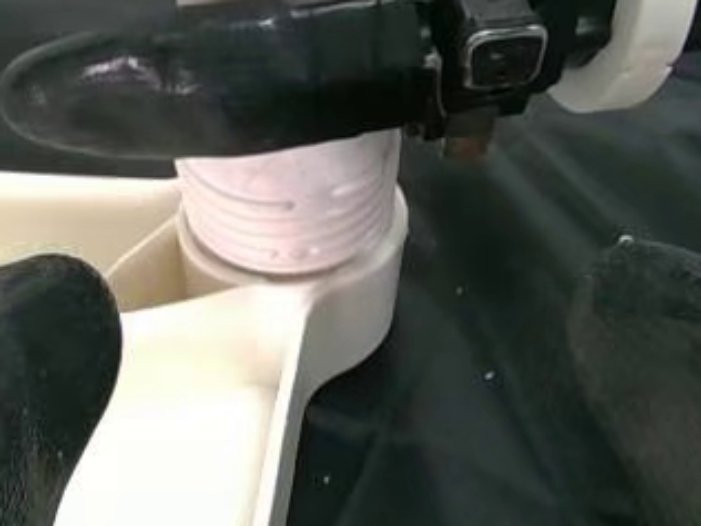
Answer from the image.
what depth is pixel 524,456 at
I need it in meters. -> That's 0.206m.
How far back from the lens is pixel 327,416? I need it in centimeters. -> Roughly 21.3cm.
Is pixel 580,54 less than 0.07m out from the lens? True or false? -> False.
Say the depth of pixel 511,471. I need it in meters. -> 0.203m from the camera.
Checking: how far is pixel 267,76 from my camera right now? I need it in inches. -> Its depth is about 5.5in.
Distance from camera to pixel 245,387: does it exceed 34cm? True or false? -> False.
